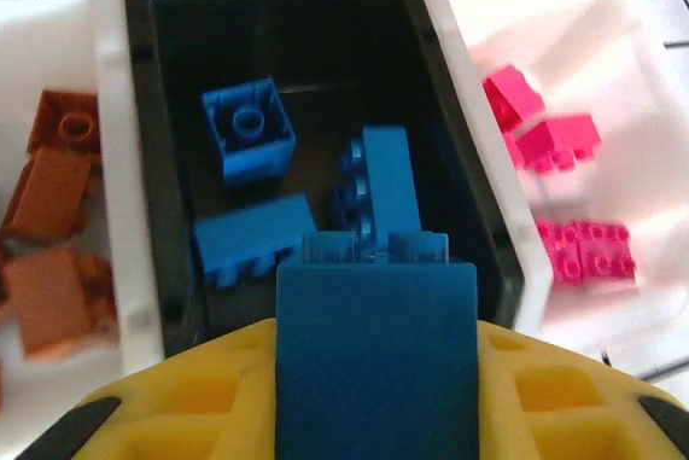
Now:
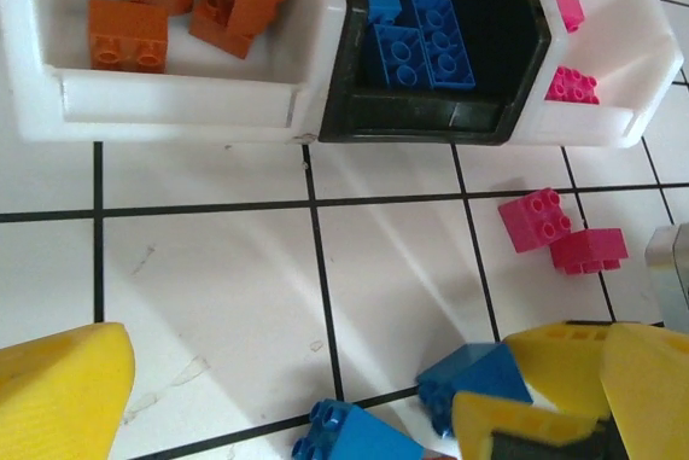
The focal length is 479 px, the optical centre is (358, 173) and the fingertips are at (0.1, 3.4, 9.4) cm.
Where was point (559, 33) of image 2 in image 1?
[536, 267]
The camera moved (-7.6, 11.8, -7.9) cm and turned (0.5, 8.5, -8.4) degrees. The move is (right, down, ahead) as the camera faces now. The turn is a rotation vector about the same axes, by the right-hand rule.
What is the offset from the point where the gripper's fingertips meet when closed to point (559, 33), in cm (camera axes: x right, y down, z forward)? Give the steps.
Match in image 1: (536, 267)
Lens distortion: small
Without the rotation = (536, 267) rotated by (-0.5, -8.5, 8.4) degrees = (444, 286)
Parallax in y = 286 − 33 = 253 px
Pixels from centre = 286 − 173 = 113 px
Depth = (focal length × move down − pixels from centre × move ahead) ÷ parallax = (479 × 11.8 − 113 × (-7.9)) ÷ 253 = (5652.2 − (-892.7)) ÷ 253 = 6544.9 ÷ 253 = 25.9 cm
Right of the camera = (x − centre x) × depth ÷ focal length = (559 − 358) × 25.9 ÷ 479 = 10.9 cm
Down from the camera = (y − centre y) × depth ÷ focal length = (33 − 173) × 25.9 ÷ 479 = -7.6 cm
From the fingertips = (right, down, depth) − fingertips = (10.9, -7.6, 25.9) − (0.1, 3.4, 9.4) = (10.8, -11.0, 16.5) cm
Between the fingers? no
